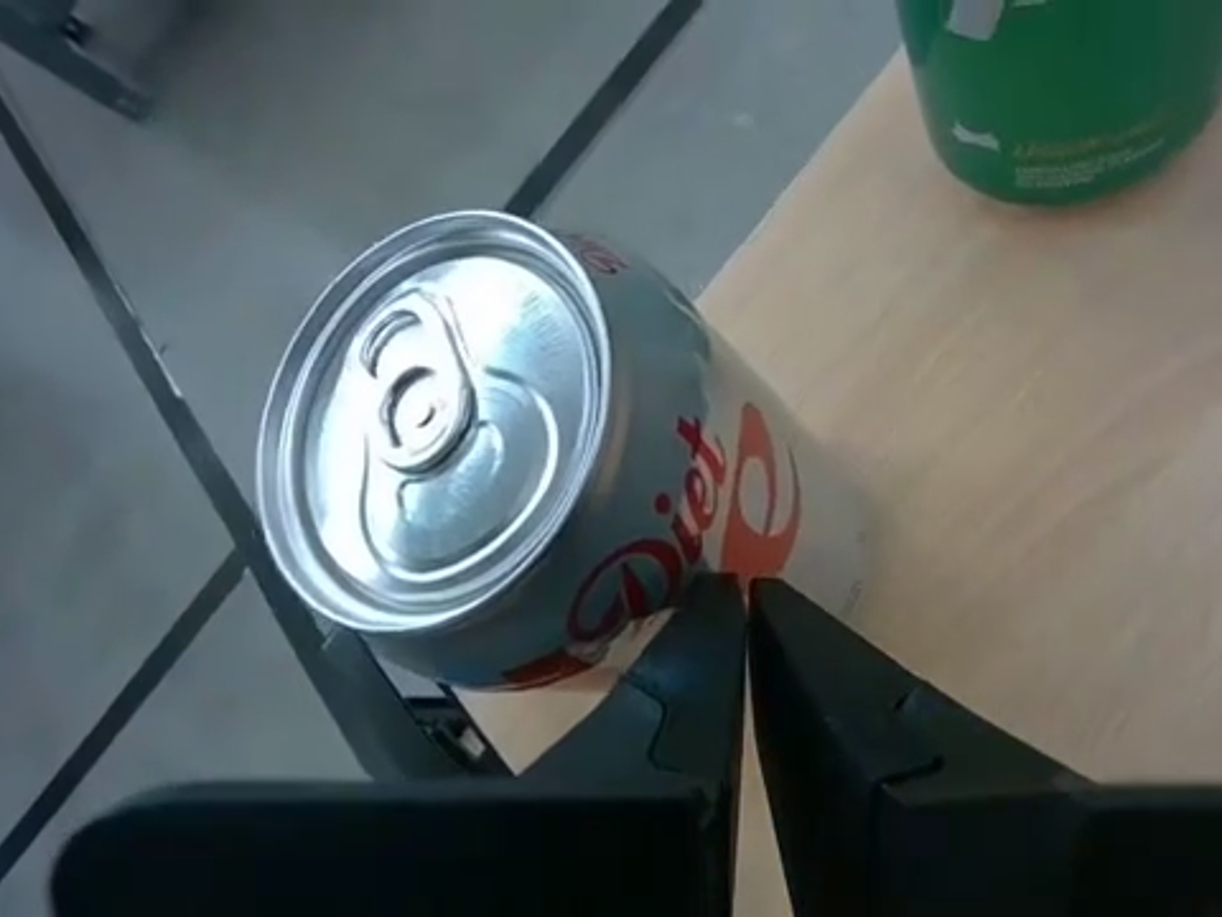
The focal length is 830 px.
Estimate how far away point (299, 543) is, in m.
0.110
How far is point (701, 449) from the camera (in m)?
0.107
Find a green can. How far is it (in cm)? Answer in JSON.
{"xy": [1065, 85], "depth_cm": 15.0}
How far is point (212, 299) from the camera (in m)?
1.926
